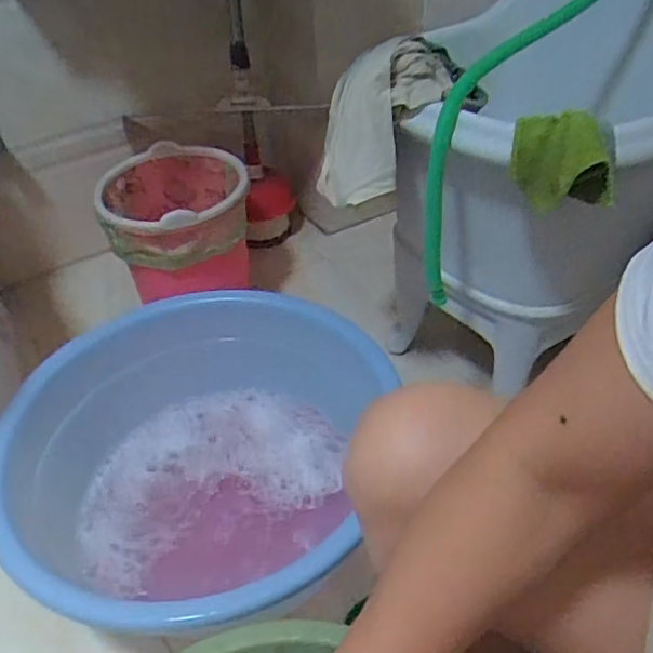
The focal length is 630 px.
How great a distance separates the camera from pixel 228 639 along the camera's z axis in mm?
446

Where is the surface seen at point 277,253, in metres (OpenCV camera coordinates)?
(-0.106, -0.158, 1.355)

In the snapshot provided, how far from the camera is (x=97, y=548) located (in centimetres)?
82.7

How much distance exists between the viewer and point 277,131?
3.943 feet

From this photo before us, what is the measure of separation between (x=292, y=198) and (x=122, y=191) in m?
0.404

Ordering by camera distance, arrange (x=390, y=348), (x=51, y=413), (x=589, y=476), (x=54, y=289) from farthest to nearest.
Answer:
(x=54, y=289), (x=390, y=348), (x=51, y=413), (x=589, y=476)

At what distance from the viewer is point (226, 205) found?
3.365 feet

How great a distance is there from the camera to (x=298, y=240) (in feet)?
4.609

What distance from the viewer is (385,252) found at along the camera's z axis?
4.409 ft

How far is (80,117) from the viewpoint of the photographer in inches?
47.54

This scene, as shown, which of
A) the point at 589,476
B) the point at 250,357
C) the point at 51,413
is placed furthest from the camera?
the point at 250,357

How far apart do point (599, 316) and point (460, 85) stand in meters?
0.445

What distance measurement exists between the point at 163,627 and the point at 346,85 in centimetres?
62.3

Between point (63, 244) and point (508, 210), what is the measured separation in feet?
3.005

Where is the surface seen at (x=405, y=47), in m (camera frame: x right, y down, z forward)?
(0.092, -0.324, 0.727)

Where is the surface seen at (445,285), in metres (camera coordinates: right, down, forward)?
(0.164, -0.056, 0.863)

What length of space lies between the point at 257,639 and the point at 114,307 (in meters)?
1.039

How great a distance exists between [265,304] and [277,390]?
14.5 centimetres

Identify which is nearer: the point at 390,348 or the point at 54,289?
the point at 390,348

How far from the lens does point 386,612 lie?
35.7cm

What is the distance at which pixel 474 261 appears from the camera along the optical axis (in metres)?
0.811

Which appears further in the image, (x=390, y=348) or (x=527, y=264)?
(x=390, y=348)

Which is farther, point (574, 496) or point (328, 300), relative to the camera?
point (328, 300)
